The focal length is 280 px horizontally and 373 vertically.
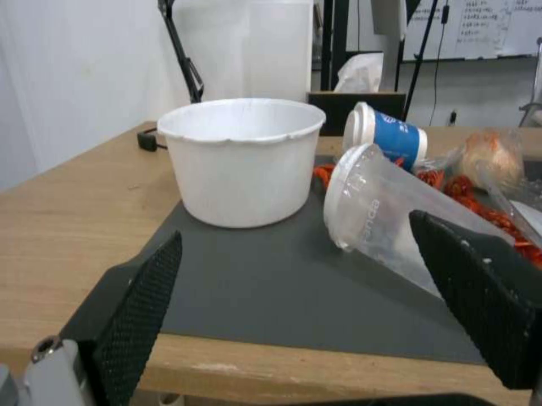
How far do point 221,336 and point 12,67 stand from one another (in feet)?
3.23

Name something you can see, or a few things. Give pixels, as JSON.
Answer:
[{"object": "clear cup", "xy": [383, 216]}]

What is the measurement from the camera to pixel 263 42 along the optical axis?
2.240 feet

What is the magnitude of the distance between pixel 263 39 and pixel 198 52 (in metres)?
0.19

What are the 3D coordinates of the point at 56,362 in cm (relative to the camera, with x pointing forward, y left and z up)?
(6.3, 4.9, -2.7)

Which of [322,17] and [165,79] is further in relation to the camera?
[322,17]

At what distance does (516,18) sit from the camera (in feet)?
7.02

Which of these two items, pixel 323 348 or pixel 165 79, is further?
pixel 165 79

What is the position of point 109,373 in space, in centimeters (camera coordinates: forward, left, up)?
(7.3, 4.3, -3.3)

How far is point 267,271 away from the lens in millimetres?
278

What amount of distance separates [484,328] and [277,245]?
24.0 centimetres

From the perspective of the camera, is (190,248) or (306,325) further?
(190,248)

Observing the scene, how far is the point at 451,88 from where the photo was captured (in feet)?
8.22

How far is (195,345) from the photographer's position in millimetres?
210

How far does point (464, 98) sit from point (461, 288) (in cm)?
306.2

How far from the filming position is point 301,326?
225 millimetres

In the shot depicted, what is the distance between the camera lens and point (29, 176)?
33.96 inches

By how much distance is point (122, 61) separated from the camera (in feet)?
2.54
